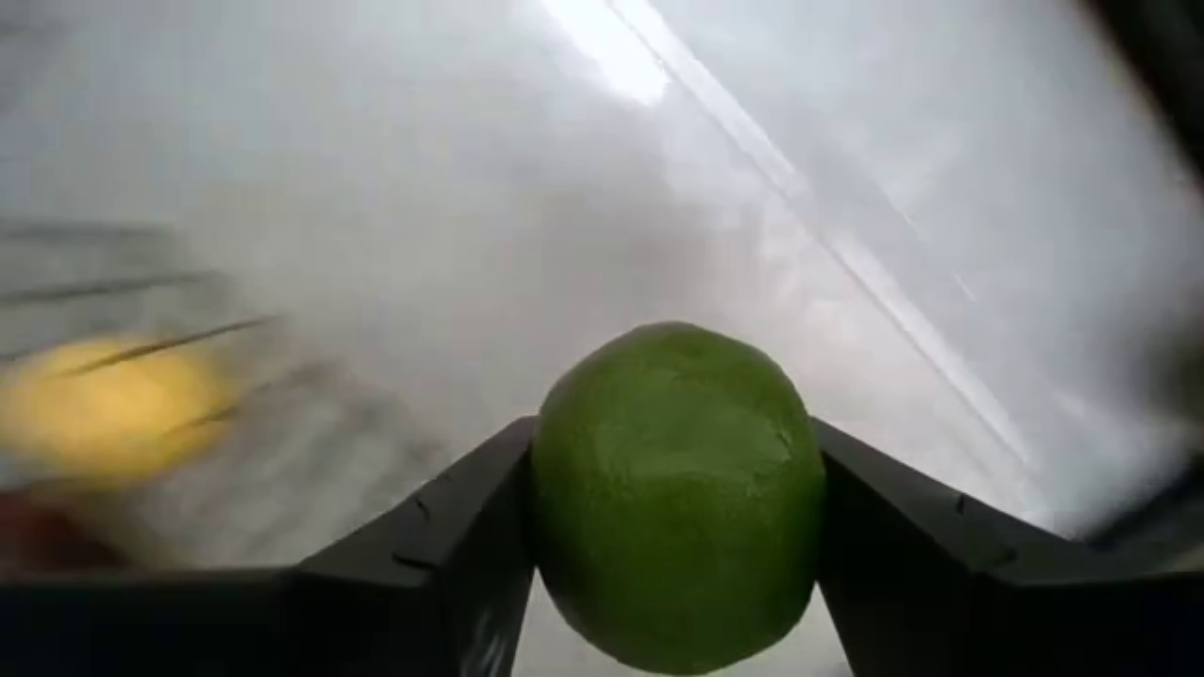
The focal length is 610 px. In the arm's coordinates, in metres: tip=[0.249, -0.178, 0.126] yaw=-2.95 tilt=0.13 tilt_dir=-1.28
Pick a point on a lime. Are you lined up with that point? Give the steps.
Lime: at (680, 493)
Where the gripper would land: (669, 446)
Offset right in the image ~ -0.001 m
Offset up in the image ~ 0.006 m, ignoring height (the point only appears below the landing spot because of the viewpoint)
Image right, in the arm's axes = (cos(yaw), sin(yaw)) = (cos(-2.95), sin(-2.95)) = (-0.982, -0.190)
Image up, in the arm's axes = (-sin(yaw), cos(yaw)) = (0.190, -0.982)
Move = offset right * image right + offset up * image up = -0.001 * (-0.982, -0.190) + 0.006 * (0.190, -0.982) = (0.002, -0.006) m
New position = tip + move = (0.249, -0.178) + (0.002, -0.006) = (0.251, -0.184) m
Length of the move = sqrt(0.002**2 + (-0.006)**2) = 0.006 m
Lined up (within 0.02 m)? 0.006 < 0.02, so yes
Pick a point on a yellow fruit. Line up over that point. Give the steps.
Yellow fruit: at (104, 407)
Where the gripper would land: (669, 446)
Offset right in the image ~ -0.173 m
Offset up in the image ~ -0.021 m, ignoring height (the point only appears above the landing spot because of the viewpoint)
Image right, in the arm's axes = (cos(yaw), sin(yaw)) = (cos(-2.95), sin(-2.95)) = (-0.982, -0.190)
Image up, in the arm's axes = (-sin(yaw), cos(yaw)) = (0.190, -0.982)
Move = offset right * image right + offset up * image up = -0.173 * (-0.982, -0.190) + (-0.021) * (0.190, -0.982) = (0.166, 0.053) m
New position = tip + move = (0.249, -0.178) + (0.166, 0.053) = (0.415, -0.125) m
Length of the move = sqrt(0.166**2 + 0.053**2) = 0.174 m
Lined up to begin with (within 0.02 m)? 0.174 >= 0.02, so no
